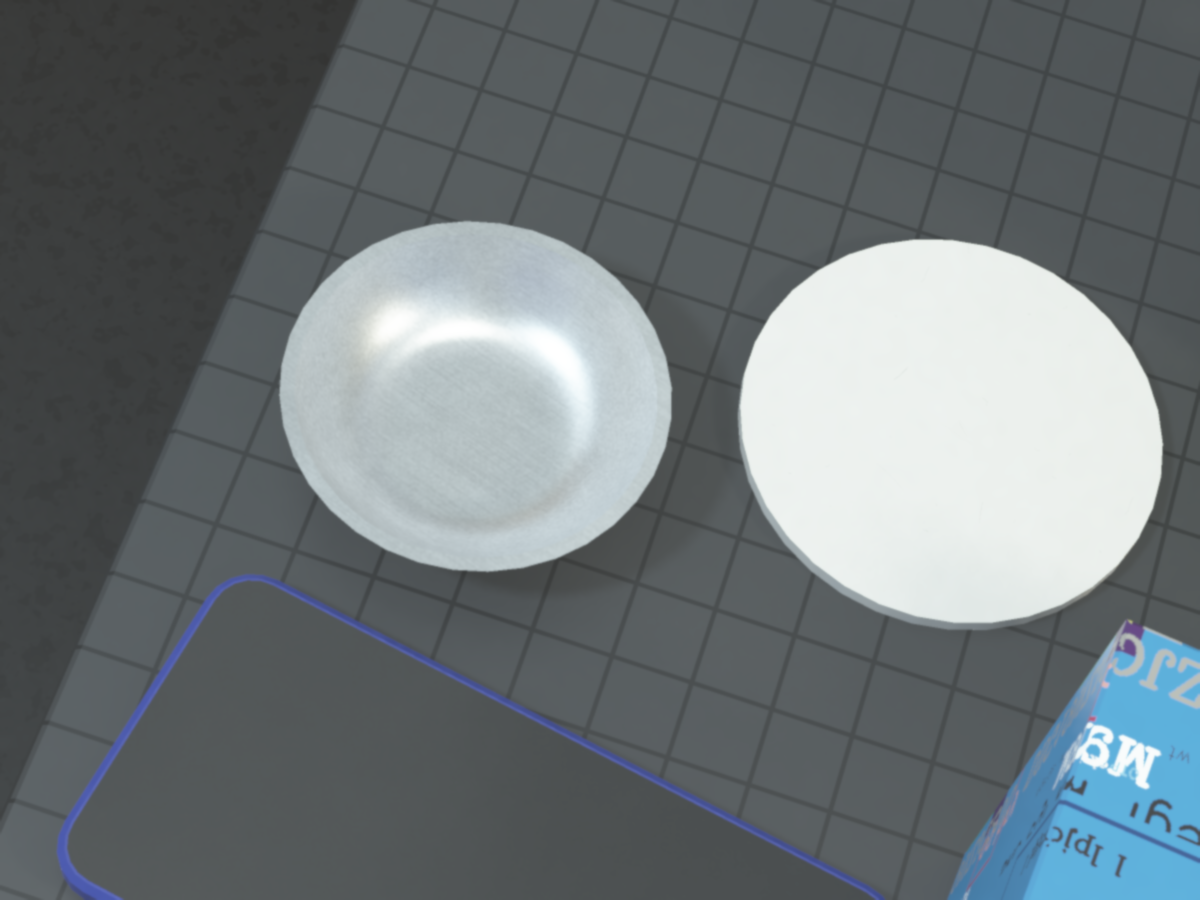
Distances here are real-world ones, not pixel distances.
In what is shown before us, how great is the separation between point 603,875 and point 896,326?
14.3cm

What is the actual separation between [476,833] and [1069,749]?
5.49 inches

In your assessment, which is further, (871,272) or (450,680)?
(871,272)

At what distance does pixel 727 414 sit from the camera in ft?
2.01

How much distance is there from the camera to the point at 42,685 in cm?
120.3

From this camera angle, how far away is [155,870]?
1.800 ft

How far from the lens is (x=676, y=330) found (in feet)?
2.04

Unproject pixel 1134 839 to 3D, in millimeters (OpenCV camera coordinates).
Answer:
(84, 61, 446)

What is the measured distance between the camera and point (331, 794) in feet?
1.83

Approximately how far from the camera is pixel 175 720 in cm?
56.2

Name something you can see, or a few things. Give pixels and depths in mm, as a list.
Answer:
- coaster (949,434): 612 mm

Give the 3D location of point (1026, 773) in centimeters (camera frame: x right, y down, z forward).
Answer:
(7.8, 5.9, 52.0)

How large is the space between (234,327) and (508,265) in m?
0.06

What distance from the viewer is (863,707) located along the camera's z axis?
23.11 inches

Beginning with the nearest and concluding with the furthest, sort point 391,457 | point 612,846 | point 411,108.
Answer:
point 612,846 → point 391,457 → point 411,108

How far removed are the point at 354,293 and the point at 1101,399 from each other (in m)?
0.16

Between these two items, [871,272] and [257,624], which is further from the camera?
[871,272]

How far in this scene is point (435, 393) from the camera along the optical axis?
0.60 meters
